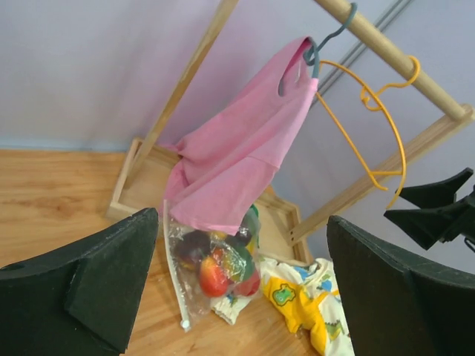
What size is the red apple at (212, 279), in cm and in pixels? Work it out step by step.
Real span: about 8.0 cm
Opposite edges: (209, 256), (216, 297)
Apparent span = sqrt((216 - 209)^2 + (297 - 256)^2) = 42 px
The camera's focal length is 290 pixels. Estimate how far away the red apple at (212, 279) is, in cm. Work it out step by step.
Distance = focal length * real span / apparent span = 290 * 8.0 / 42 = 55.2 cm
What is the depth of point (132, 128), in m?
0.745
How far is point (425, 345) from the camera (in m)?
0.069
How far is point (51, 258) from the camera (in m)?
0.081
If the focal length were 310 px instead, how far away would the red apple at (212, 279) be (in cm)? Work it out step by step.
Distance = focal length * real span / apparent span = 310 * 8.0 / 42 = 59.0 cm
